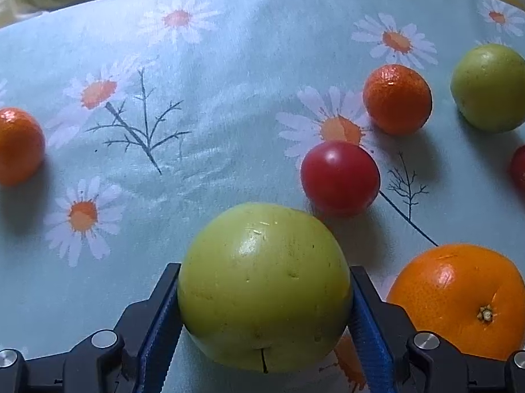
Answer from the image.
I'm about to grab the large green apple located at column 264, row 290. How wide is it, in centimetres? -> approx. 5.0 centimeters
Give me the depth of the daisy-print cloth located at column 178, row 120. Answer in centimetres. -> approx. 17.0 centimeters
